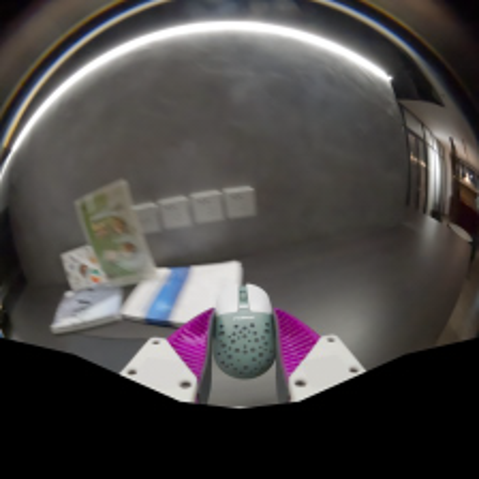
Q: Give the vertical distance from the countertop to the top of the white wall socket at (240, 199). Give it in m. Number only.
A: 0.233
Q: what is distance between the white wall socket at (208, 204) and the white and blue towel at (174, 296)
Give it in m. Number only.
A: 0.286
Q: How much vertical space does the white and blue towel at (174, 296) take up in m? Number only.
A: 0.035
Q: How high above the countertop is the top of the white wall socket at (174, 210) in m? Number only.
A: 0.229
